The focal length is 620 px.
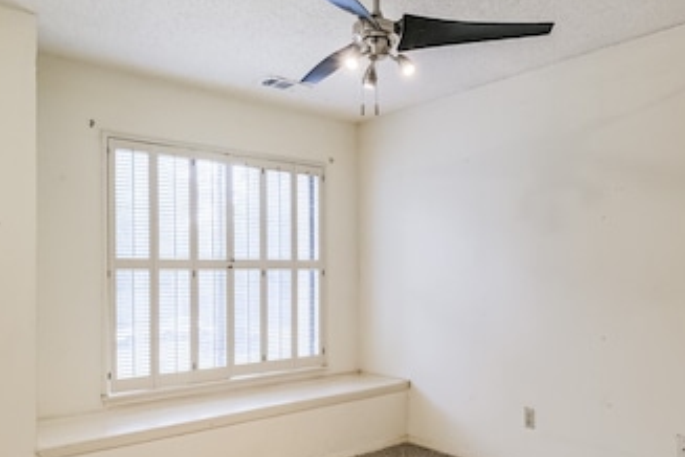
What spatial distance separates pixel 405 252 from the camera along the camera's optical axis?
4.46m

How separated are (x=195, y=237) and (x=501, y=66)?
217 cm

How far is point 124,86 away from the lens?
3.94 metres

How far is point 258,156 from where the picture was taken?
4433mm

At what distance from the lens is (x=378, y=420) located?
4.16 meters

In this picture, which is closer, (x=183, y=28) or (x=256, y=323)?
(x=183, y=28)

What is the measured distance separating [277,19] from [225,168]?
147cm

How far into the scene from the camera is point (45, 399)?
3.53m

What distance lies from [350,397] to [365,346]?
82 cm

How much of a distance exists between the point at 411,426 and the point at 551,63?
260 cm

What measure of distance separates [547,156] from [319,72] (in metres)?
1.47

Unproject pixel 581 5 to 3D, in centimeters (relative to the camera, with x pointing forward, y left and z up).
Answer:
(275, -108, 100)

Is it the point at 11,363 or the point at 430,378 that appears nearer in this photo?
the point at 11,363

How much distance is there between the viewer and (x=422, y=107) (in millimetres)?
4376

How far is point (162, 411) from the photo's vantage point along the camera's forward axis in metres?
3.62

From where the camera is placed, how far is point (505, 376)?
12.0 feet

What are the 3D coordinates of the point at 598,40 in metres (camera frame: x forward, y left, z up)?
(3.14, -1.33, 0.96)

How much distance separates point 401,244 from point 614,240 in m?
1.70

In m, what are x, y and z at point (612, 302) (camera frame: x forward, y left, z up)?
(3.11, -1.43, -0.39)

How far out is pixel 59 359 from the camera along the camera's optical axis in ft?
11.9

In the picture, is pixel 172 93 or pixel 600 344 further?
pixel 172 93
